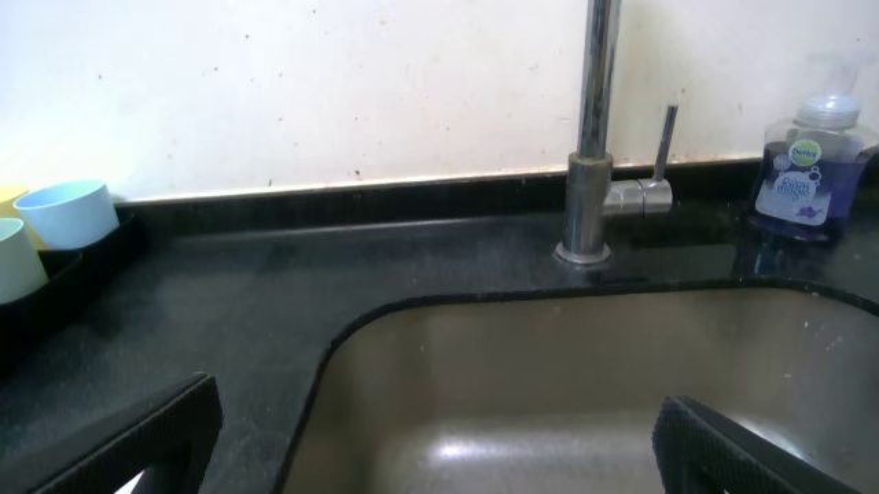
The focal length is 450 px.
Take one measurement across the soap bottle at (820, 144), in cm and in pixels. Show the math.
Physical size: about 18.8 cm
Edge pixels: (800, 238), (841, 56)
Size in pixels = sqrt((841 - 800)^2 + (238 - 56)^2) = 187 px
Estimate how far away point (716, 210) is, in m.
0.48
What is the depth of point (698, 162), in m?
0.48
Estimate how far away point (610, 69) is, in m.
0.35
